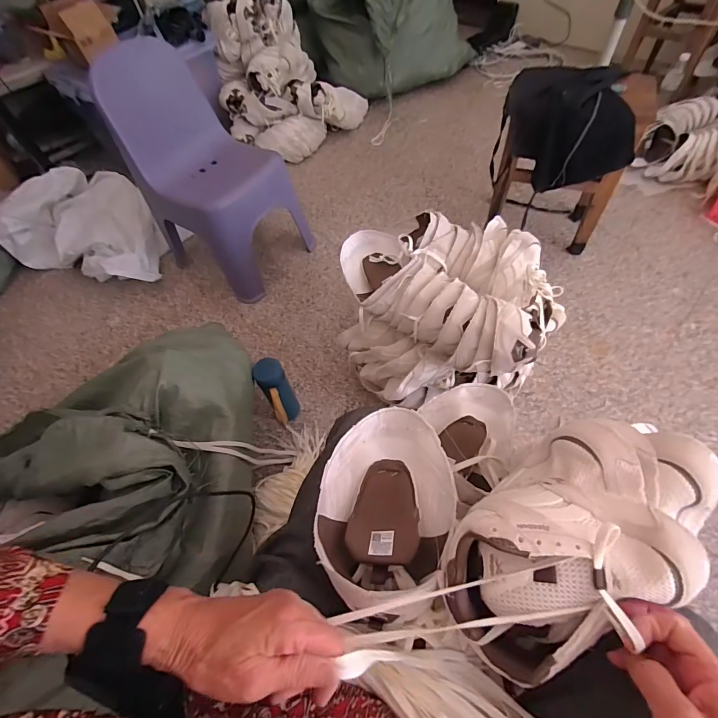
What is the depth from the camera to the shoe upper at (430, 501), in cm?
41.5
